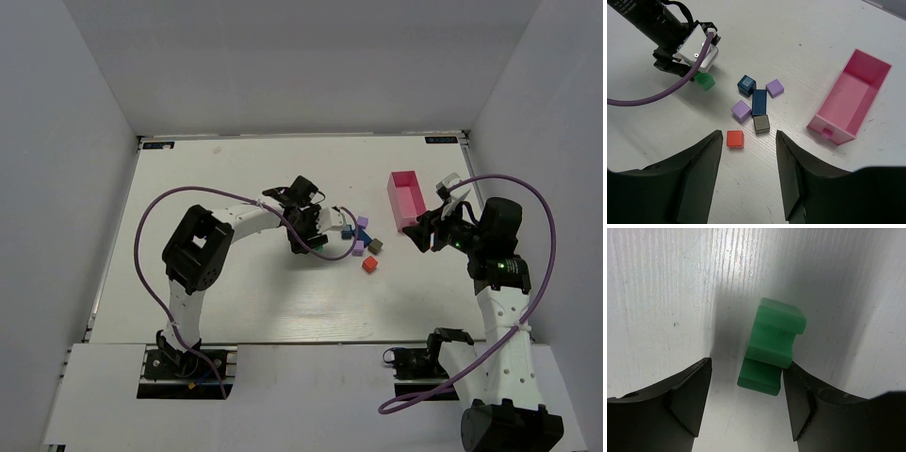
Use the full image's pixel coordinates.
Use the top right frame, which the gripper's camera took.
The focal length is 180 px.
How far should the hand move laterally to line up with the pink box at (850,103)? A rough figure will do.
right by 21 centimeters
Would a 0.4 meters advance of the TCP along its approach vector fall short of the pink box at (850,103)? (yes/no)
no
